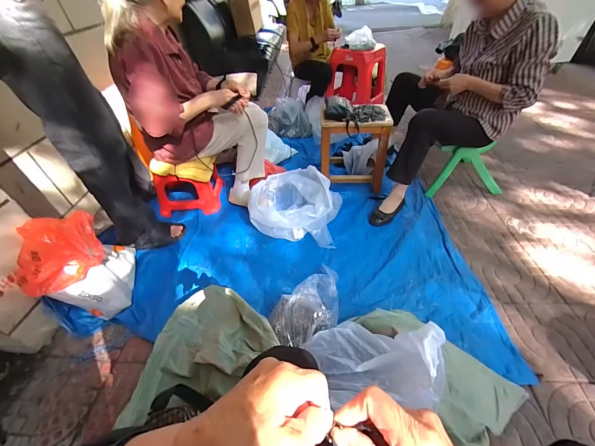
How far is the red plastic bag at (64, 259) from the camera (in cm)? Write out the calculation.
Endpoints: (18, 255), (105, 255)
Physical size: about 27.1 cm
Size in the image = 105 - 18 = 87 px
Focal length: about 270 px
Depth = focal length * physical size / size in the image = 270 * 27.1 / 87 = 84.1 cm
